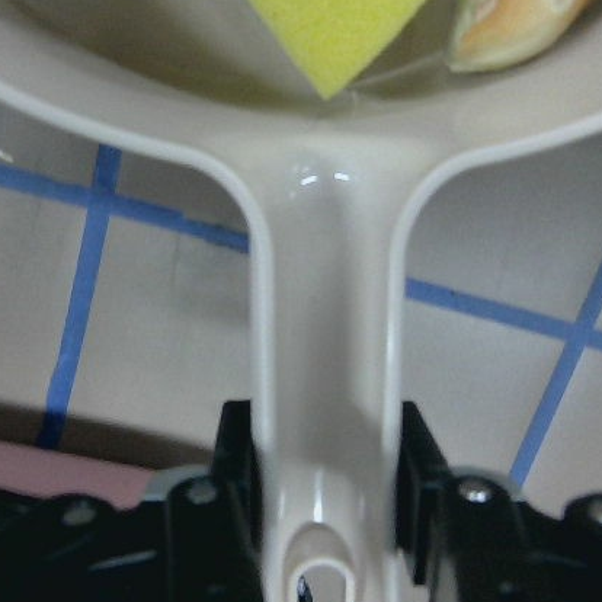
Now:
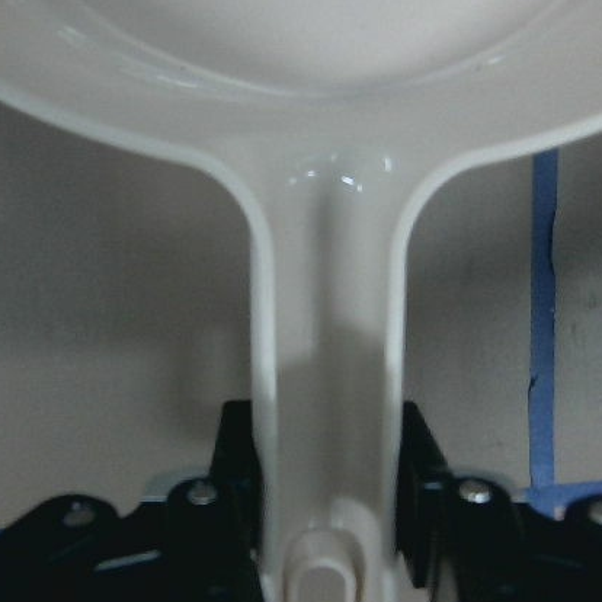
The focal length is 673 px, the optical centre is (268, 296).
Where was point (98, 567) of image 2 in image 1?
on the gripper
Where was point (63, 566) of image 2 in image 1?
on the gripper
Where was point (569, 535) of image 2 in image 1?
on the gripper
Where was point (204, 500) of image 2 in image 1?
on the gripper
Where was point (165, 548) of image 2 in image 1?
on the gripper
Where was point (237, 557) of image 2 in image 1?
on the gripper
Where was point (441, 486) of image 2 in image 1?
on the gripper
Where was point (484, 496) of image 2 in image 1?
on the gripper
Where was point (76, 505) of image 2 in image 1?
on the gripper
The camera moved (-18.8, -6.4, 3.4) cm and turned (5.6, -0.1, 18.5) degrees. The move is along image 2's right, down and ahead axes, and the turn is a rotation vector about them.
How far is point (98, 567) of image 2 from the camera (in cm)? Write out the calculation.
Match in image 1: it moves with the camera, so can't triangulate
Estimated depth: about 9.5 cm
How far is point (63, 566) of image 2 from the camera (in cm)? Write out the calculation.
Match in image 1: it moves with the camera, so can't triangulate
Estimated depth: about 9.1 cm
